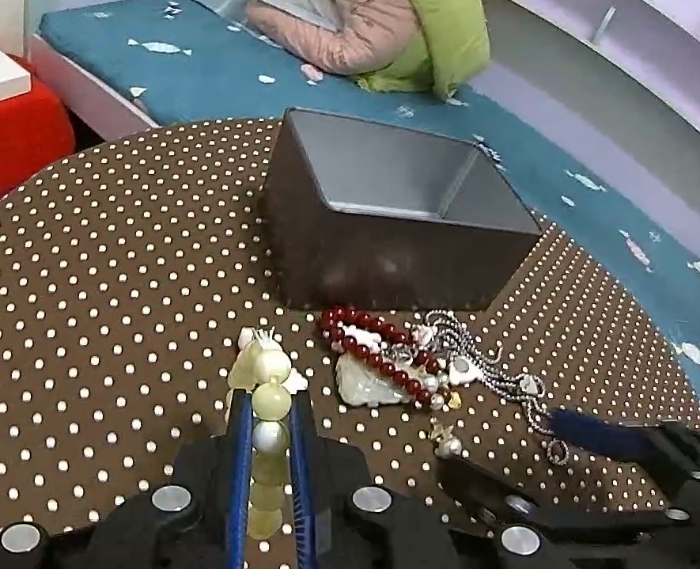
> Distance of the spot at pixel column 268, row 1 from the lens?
1216mm.
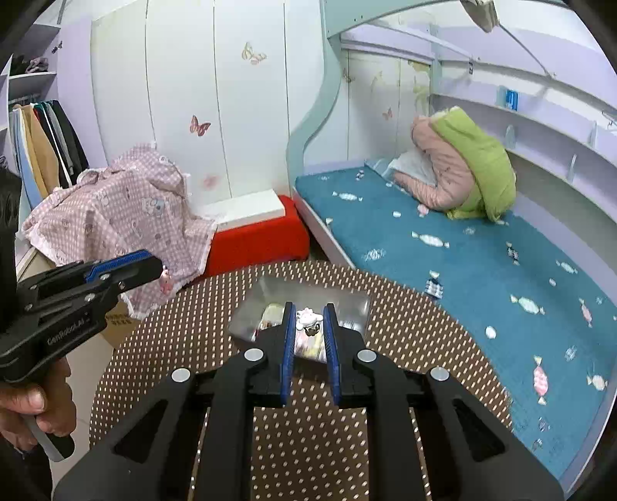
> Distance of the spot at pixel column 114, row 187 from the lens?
617mm.
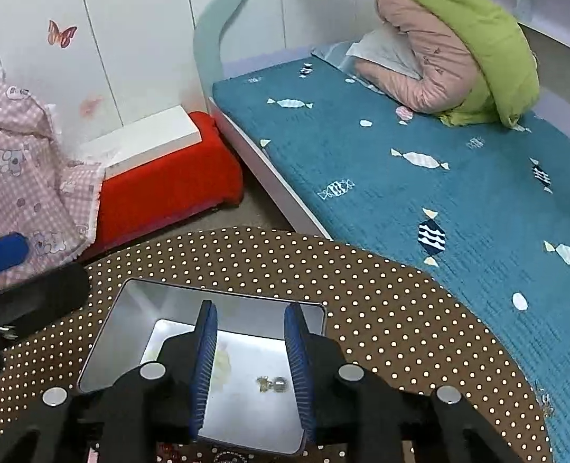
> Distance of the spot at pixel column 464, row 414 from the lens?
64mm.
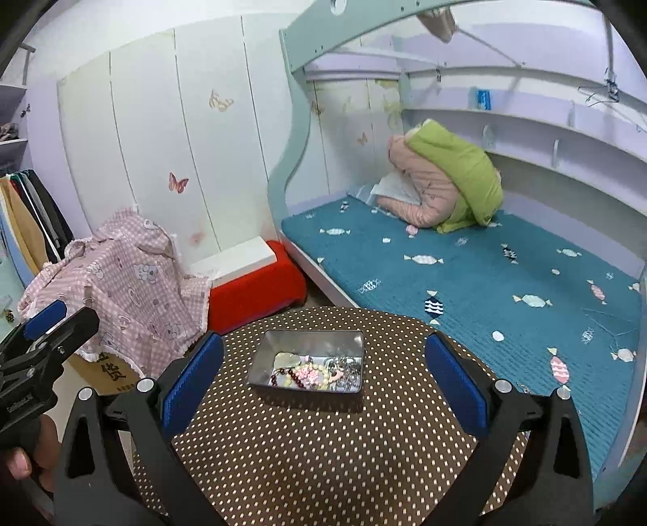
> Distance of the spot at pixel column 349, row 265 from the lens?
1057mm.
